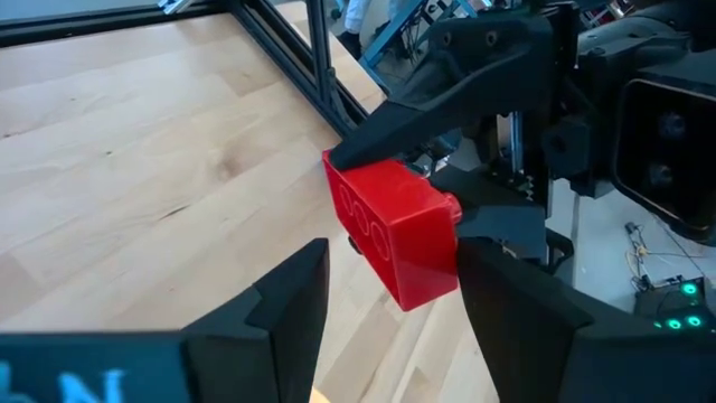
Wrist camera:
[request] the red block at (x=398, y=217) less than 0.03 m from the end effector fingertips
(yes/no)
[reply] yes
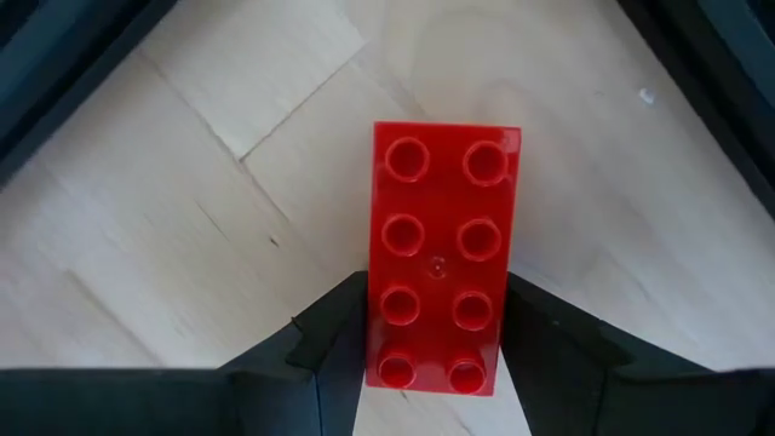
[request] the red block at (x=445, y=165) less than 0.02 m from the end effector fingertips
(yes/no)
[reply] no
